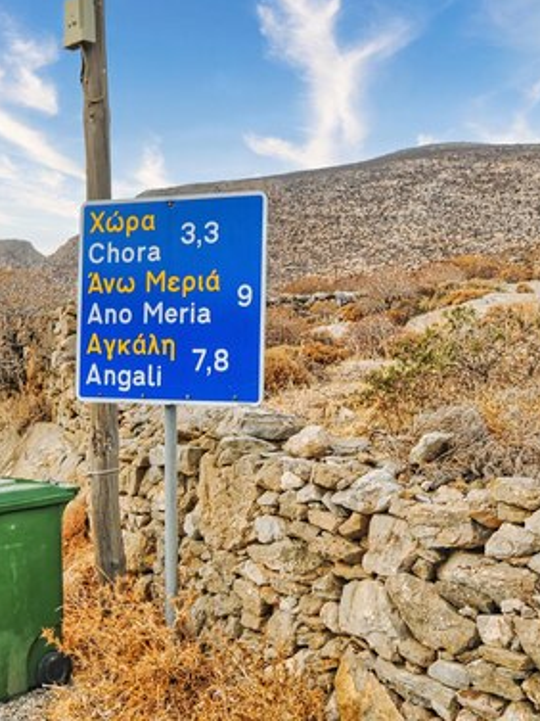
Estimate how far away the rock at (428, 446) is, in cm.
386.5
